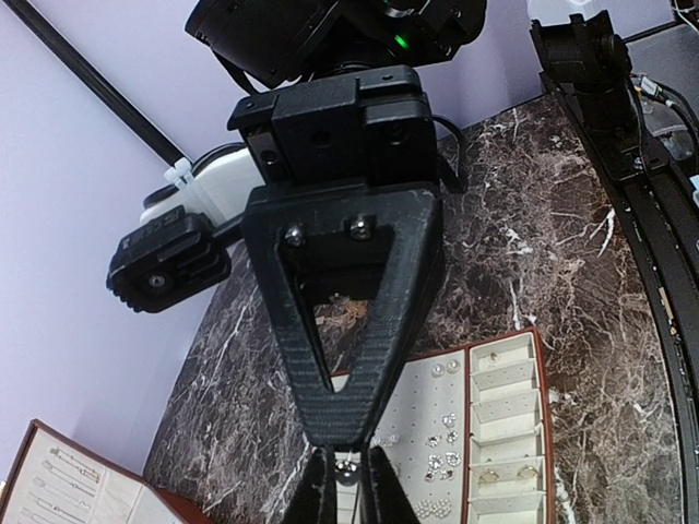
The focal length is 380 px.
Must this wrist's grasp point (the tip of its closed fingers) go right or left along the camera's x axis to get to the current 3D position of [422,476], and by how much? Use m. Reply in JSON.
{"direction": "right", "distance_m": 0.058}

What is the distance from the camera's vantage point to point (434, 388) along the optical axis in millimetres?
285

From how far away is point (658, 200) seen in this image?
0.26 meters

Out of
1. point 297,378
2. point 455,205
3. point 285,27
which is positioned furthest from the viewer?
point 455,205

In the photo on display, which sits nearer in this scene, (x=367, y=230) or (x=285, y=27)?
(x=367, y=230)

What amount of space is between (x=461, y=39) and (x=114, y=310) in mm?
676

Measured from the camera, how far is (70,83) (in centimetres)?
60.3

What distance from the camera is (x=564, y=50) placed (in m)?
0.27

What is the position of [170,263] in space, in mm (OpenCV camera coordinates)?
(-70, 0, 145)

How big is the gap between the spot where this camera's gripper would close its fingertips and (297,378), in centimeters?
2.8

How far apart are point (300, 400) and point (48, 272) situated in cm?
64.7

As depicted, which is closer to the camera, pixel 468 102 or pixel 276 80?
pixel 276 80

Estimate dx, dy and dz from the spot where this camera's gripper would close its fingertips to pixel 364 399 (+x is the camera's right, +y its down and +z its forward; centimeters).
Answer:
(0.4, -1.9, 0.1)

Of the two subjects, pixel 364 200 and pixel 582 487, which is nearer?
pixel 364 200

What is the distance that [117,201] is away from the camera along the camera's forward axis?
65.8 centimetres

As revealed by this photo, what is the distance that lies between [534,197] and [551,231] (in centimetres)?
5.8

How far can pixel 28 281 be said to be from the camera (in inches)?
18.88

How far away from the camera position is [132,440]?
0.54 m

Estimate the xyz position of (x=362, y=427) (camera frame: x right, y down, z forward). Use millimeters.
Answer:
(6, 42, 90)

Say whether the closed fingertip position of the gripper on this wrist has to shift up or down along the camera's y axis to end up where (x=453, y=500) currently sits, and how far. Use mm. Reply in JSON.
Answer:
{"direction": "down", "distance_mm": 108}

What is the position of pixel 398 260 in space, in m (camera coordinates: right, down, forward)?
(0.016, -0.001, 0.104)

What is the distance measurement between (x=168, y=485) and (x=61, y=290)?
14.59 inches

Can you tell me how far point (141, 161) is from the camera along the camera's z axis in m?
0.73

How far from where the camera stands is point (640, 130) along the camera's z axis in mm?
293

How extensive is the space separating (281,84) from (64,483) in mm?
515

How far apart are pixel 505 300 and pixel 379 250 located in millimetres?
247

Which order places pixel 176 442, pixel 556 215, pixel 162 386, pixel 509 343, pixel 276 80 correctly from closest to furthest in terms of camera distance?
pixel 276 80 → pixel 509 343 → pixel 556 215 → pixel 176 442 → pixel 162 386
